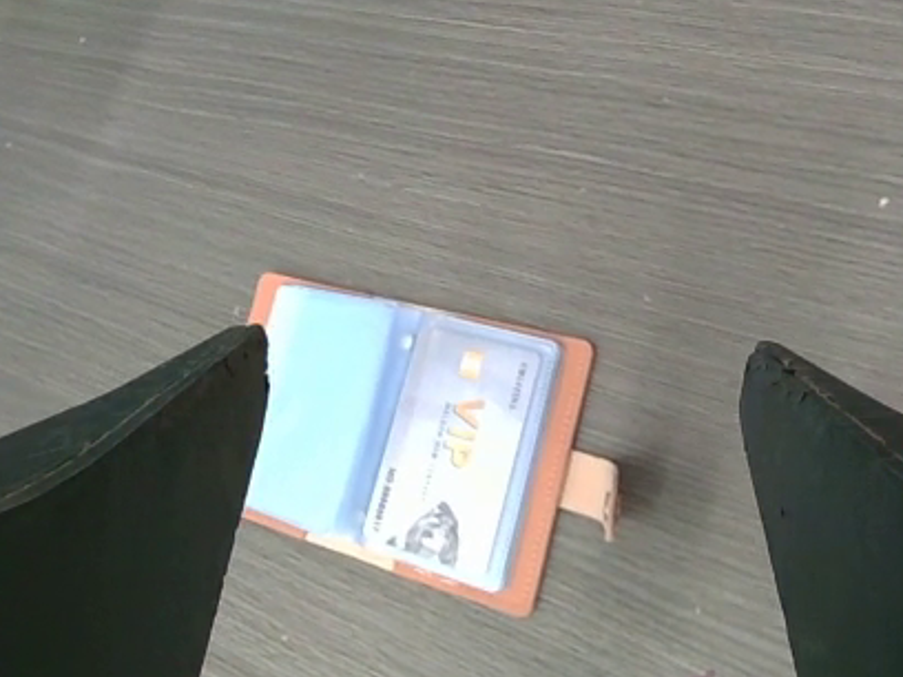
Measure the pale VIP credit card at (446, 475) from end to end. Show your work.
True size ≈ 9.1 cm
Endpoints: (421, 567), (486, 335)
Apparent size = √((486 - 421)² + (567 - 335)²) = 241 px
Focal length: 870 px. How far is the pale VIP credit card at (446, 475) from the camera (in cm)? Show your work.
Depth = focal length × true size / apparent size = 870 × 9.1 / 241 = 32.9 cm
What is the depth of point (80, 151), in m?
0.467
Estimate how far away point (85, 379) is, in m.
0.423
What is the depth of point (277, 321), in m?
0.380
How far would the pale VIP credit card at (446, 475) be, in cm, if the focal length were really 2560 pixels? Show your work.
Depth = focal length × true size / apparent size = 2560 × 9.1 / 241 = 96.7 cm
